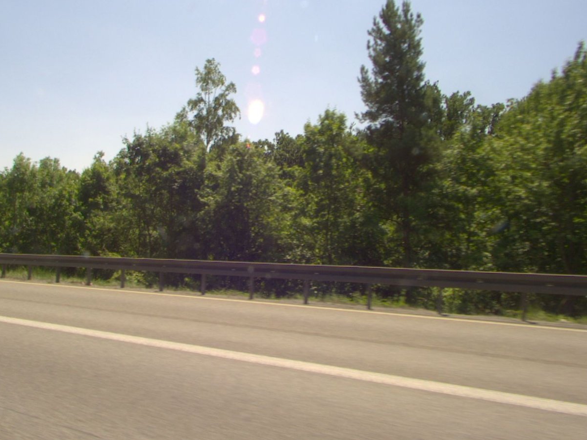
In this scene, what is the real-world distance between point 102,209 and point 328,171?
15.0 metres

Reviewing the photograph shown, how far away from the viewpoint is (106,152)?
3678 cm

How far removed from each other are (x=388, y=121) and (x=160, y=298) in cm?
1170

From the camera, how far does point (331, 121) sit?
17.9m

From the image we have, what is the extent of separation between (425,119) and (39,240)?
68.9 feet

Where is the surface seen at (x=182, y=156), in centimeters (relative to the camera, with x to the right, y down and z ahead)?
(-505, -278, 2139)

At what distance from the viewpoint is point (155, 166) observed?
20323mm

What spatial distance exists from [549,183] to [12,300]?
12.4m

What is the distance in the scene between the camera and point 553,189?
13.1 meters

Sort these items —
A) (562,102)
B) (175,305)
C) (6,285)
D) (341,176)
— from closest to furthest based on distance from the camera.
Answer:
1. (175,305)
2. (6,285)
3. (562,102)
4. (341,176)

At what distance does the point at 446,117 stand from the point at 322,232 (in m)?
26.0

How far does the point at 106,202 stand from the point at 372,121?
15.9 meters

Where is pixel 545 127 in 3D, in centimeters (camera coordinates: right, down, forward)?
(747, -267, 1551)

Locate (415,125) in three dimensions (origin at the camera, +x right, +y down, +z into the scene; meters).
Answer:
(4.82, -3.65, 20.19)

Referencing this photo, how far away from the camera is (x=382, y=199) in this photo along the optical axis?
63.9 ft

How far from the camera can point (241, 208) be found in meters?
19.8

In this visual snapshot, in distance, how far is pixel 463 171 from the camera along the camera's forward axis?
16.9 m

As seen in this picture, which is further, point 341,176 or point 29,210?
point 29,210

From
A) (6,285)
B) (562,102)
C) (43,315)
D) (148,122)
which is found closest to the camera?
(43,315)

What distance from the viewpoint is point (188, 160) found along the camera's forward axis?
70.7 feet

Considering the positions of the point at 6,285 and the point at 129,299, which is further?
the point at 6,285

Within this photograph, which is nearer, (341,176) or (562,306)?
(562,306)

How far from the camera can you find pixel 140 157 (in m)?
21.4
